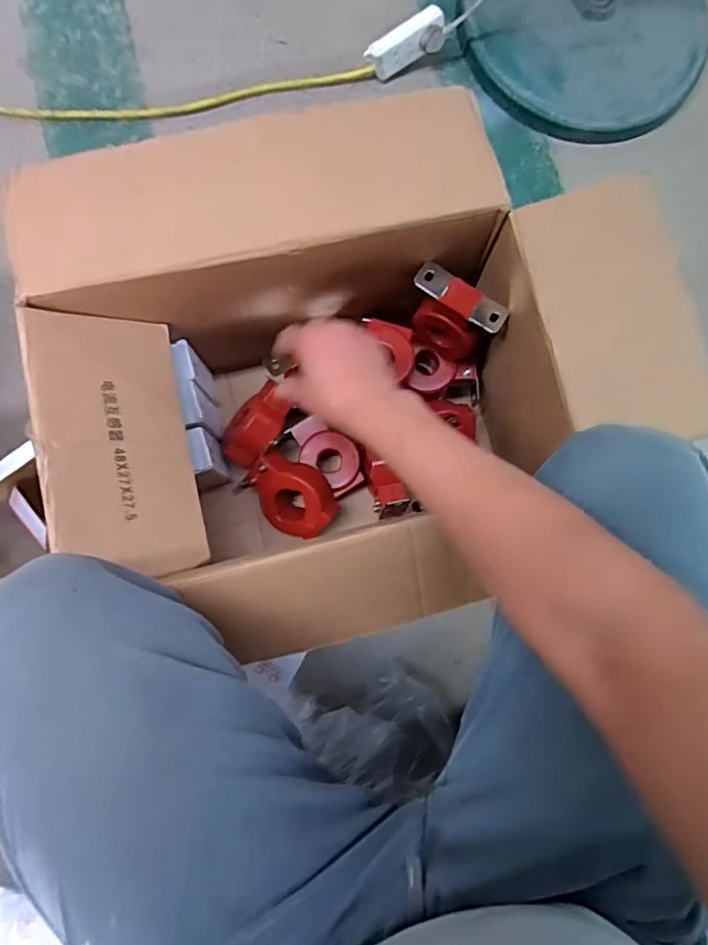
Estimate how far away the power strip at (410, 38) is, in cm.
82.6
